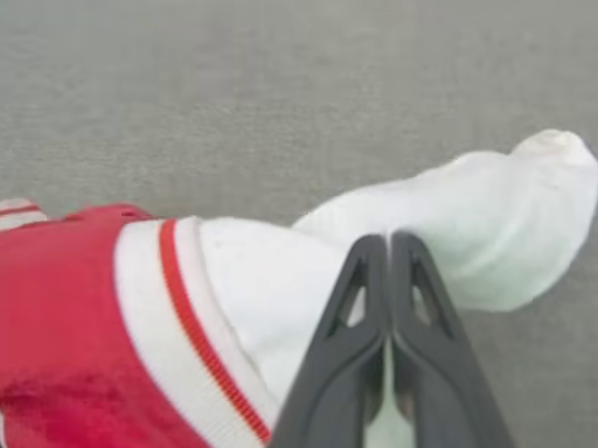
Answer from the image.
the spot at [356, 170] vs the spot at [306, 4] nearer - the spot at [356, 170]
estimated depth of the spot at [449, 134] - 28 cm
the spot at [481, 137] depth (from camera) - 28 cm
sensor-to-spot at [201, 15] distance - 35 cm
camera-to-spot at [568, 348] distance - 22 cm
distance the spot at [481, 137] to the spot at [306, 4] - 14 cm
lens-to-spot at [305, 105] distance - 30 cm
